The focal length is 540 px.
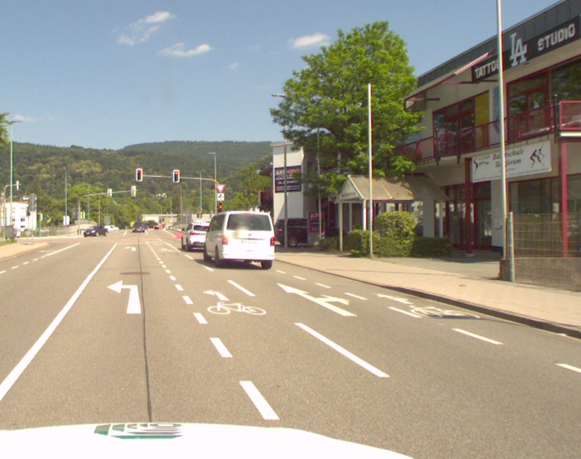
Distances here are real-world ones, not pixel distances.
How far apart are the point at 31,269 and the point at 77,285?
524 cm

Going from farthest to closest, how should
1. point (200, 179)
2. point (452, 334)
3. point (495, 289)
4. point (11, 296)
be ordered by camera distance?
point (200, 179) > point (495, 289) > point (11, 296) > point (452, 334)

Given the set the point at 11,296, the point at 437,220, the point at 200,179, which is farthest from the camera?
the point at 200,179

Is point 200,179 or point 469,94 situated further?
point 200,179

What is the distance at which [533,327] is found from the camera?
9.61m

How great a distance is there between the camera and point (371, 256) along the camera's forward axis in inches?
919

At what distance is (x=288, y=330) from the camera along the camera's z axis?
308 inches

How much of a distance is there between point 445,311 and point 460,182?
60.6ft

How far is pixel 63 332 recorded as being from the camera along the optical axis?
22.7 feet

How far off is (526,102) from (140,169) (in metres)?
28.4

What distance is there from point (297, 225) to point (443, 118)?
9813 mm

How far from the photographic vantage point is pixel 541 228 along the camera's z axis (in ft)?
47.4

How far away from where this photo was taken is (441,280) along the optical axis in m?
15.4

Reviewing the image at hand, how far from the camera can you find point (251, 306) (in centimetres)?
998

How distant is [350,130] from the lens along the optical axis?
2612cm

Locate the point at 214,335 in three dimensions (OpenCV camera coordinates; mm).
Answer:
(-1038, 1393, 7127)

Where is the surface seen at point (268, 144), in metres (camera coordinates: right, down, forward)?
(-2.11, -6.76, 44.34)

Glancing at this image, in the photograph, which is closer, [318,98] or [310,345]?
[310,345]

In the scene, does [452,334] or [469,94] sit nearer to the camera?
[452,334]

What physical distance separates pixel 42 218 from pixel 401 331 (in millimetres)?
63289

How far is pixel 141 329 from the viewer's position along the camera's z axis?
7.34 metres

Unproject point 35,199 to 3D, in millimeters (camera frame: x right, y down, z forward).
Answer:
(-17151, -2002, 33197)

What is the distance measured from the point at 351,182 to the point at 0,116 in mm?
16500
